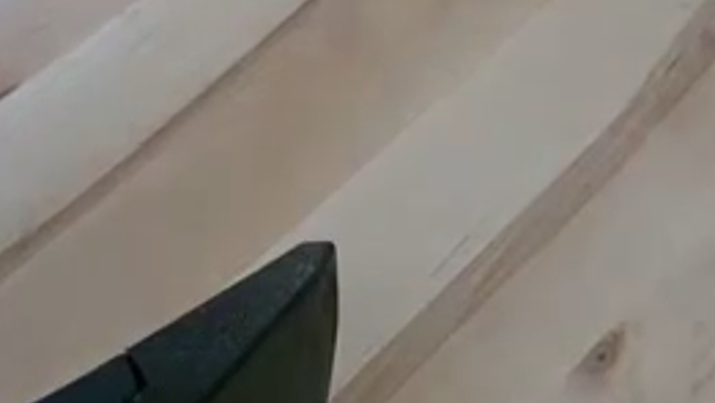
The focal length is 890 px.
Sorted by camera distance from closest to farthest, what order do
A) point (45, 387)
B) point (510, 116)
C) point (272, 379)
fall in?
1. point (272, 379)
2. point (45, 387)
3. point (510, 116)

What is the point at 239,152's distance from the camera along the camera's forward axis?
0.276 m

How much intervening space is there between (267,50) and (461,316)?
10.3cm

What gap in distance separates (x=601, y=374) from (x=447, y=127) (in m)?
0.089

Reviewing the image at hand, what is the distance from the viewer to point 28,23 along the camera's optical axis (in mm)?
284

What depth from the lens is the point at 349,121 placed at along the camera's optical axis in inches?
11.00

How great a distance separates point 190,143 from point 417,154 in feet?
0.225

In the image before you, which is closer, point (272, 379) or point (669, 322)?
point (272, 379)

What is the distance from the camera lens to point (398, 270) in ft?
0.883

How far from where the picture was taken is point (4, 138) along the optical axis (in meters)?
0.275

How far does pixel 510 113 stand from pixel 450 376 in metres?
0.084

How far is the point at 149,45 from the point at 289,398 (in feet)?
0.696

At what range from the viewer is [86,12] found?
0.936ft

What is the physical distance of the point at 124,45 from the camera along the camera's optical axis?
0.928ft

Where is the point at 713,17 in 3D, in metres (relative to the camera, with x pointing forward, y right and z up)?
(0.292, 0.124, 0.064)

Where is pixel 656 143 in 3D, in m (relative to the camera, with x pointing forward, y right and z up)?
(0.281, 0.098, 0.019)

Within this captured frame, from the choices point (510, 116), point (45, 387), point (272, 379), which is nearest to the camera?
point (272, 379)

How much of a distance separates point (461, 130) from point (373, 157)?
0.096 ft

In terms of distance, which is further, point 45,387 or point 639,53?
point 639,53

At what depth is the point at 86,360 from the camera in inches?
10.29

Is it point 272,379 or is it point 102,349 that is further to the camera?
point 102,349

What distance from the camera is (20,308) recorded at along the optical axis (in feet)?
0.867

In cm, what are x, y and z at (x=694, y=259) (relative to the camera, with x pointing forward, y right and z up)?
(27.2, 10.7, -1.8)
